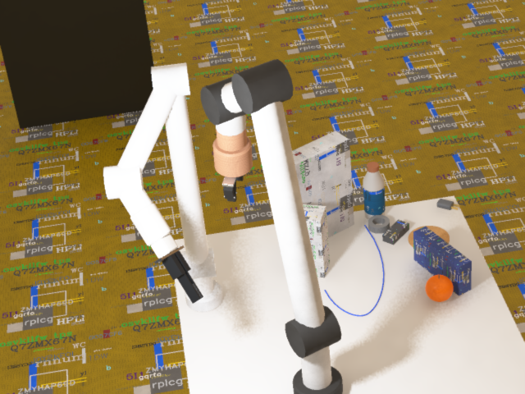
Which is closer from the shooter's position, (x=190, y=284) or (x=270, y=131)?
(x=270, y=131)

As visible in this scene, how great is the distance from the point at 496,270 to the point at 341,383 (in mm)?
1448

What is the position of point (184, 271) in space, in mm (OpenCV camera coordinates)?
(-161, 152, 2516)

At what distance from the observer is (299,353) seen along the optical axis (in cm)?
253.4

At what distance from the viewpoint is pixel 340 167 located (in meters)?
3.001

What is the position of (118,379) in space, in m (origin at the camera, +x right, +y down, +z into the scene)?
(-0.431, 0.547, 3.671)

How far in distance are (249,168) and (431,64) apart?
103.08 inches

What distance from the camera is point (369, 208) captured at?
3.113 meters

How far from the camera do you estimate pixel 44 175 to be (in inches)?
182.16

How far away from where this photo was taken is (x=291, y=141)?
4665mm

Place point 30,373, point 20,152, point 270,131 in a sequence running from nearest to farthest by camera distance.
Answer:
1. point 270,131
2. point 30,373
3. point 20,152

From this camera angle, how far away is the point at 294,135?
4696 millimetres

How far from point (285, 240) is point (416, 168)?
2083mm

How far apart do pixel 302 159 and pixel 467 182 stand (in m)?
1.555

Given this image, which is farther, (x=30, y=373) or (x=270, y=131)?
(x=30, y=373)

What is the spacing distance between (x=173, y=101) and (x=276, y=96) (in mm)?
320

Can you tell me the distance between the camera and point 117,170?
8.234 feet

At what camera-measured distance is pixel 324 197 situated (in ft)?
9.887

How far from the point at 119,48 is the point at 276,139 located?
2.554 m

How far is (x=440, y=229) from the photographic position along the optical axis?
3069 millimetres

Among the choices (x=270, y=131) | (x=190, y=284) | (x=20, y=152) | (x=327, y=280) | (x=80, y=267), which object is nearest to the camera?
(x=270, y=131)

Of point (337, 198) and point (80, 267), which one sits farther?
point (80, 267)

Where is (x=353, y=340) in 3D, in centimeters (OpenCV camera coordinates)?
(20.5, 32.4, 276.9)
